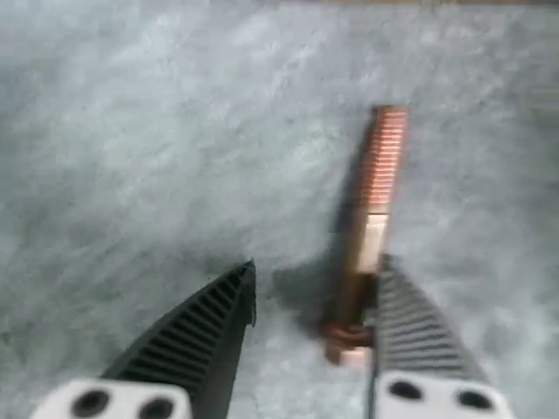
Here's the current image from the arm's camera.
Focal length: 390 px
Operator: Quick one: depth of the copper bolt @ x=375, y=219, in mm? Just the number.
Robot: 107
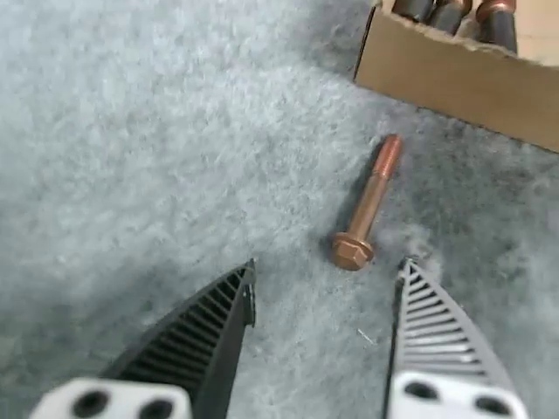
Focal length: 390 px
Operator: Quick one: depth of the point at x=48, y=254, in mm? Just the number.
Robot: 176
